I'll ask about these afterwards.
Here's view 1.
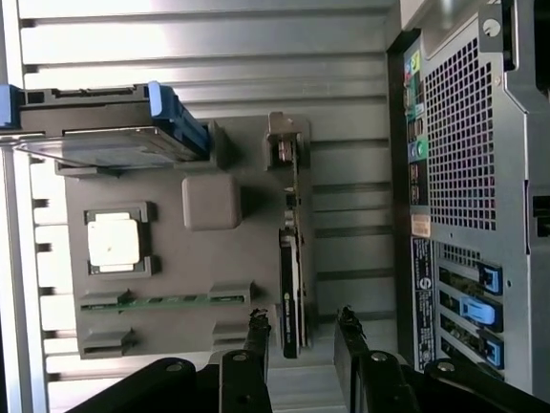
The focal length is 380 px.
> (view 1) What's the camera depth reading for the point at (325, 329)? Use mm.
340
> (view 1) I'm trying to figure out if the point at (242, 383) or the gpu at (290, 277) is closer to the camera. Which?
point at (242, 383)
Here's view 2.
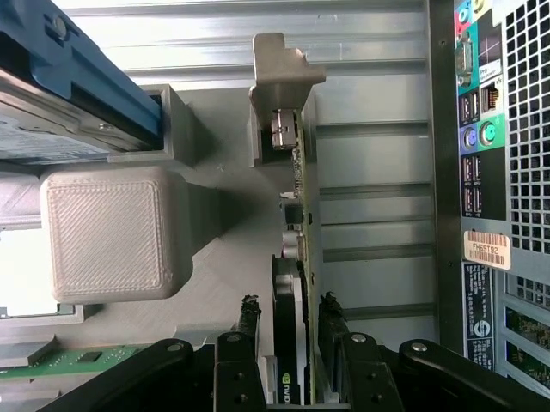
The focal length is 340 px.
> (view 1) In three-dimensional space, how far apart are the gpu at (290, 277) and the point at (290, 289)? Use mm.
9
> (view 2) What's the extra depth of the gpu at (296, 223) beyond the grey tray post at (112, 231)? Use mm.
69
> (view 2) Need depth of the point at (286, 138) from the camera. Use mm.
131
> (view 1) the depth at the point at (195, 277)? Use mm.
334
